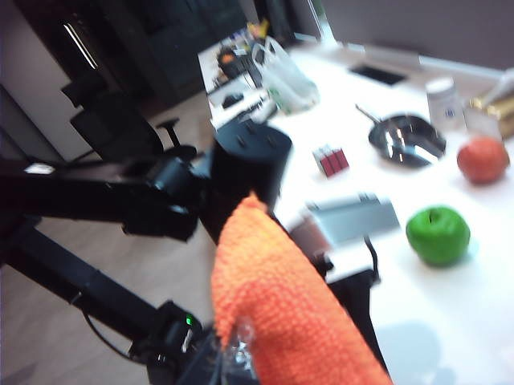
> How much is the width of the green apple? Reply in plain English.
Looks like 7.3cm.
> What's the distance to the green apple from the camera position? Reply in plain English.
That's 48.2cm.
